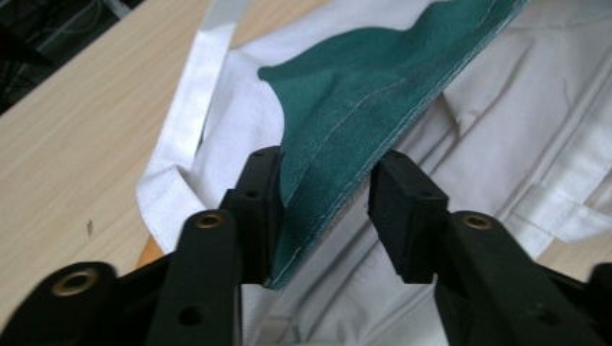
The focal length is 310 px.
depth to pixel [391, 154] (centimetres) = 10
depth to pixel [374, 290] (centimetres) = 19
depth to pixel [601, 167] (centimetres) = 17
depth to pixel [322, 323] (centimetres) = 18
